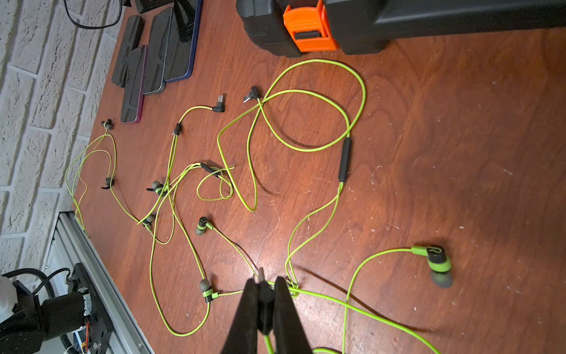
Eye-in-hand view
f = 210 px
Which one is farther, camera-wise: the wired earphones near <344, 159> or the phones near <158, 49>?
The phones is further.

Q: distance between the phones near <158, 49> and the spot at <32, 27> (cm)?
Roughly 33.8 cm.

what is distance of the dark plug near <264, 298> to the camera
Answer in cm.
Around 8.0 cm.

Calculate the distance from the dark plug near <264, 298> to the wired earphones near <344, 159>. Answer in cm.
They're about 13.5 cm apart.

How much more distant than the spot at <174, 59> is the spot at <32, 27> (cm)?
The gap is 8.0 cm.

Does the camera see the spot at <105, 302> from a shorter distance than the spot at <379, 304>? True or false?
False.

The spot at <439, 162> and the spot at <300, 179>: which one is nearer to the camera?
The spot at <439, 162> is nearer.

